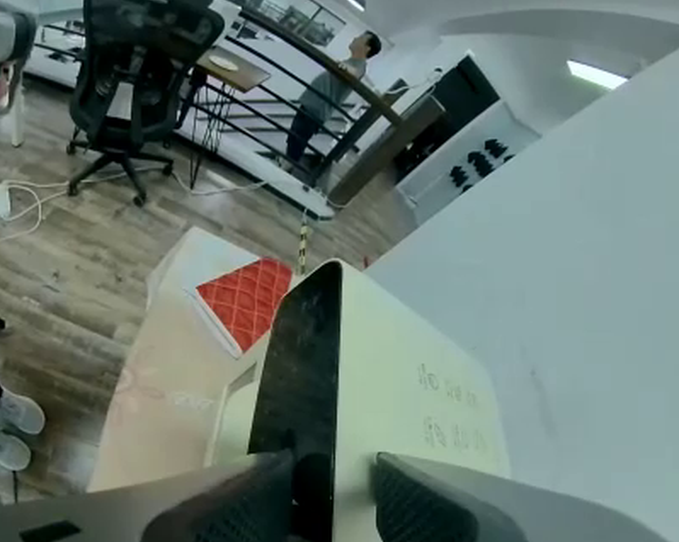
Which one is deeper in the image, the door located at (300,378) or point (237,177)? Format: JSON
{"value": "point (237,177)"}
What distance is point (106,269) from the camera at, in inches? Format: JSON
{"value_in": 37.2}
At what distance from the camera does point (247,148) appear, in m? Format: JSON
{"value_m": 2.080}
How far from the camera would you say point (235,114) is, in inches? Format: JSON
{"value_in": 93.3}
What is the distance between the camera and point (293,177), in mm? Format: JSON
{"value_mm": 2241}
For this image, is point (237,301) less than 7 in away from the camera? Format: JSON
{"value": false}
